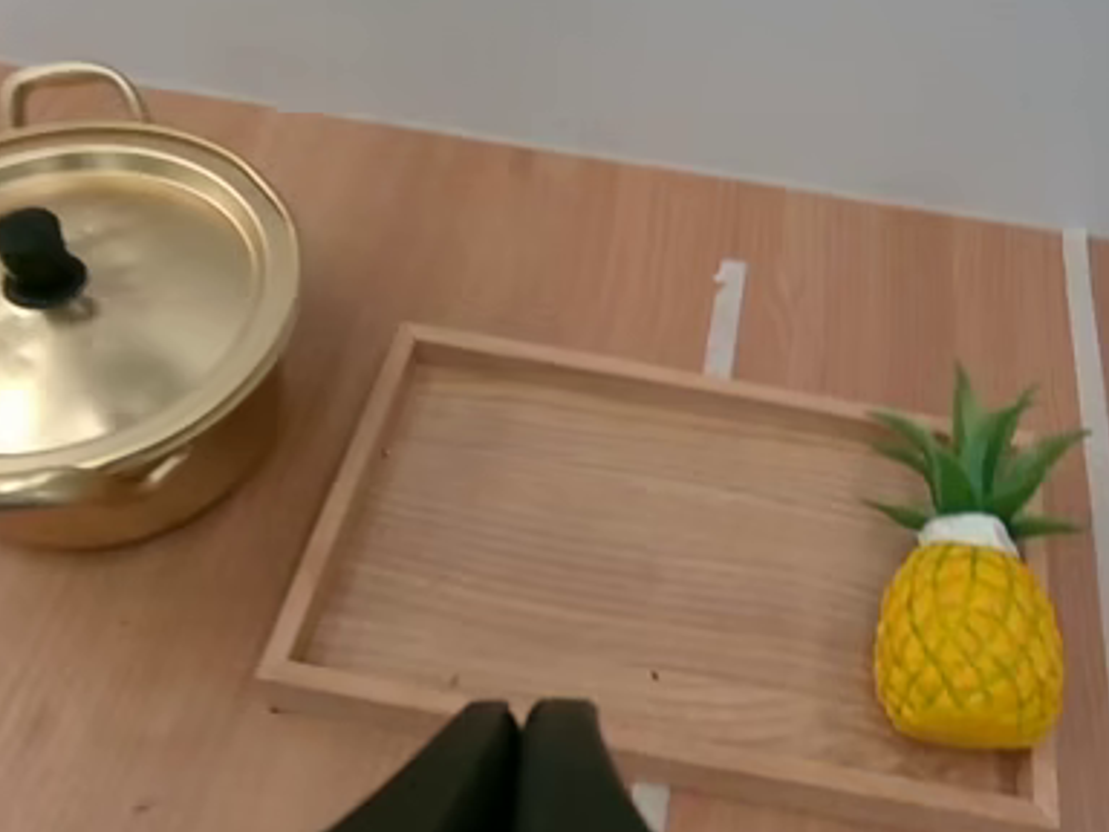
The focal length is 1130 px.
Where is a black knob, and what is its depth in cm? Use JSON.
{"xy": [47, 275], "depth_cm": 37.6}
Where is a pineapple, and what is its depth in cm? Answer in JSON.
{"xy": [966, 654], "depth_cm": 34.3}
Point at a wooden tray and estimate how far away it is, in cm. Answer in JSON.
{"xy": [636, 538], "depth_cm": 42.3}
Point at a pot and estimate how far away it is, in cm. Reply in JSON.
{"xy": [41, 336], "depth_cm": 37.4}
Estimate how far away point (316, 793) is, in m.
0.37
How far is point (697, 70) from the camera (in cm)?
51.5
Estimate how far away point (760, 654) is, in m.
0.40
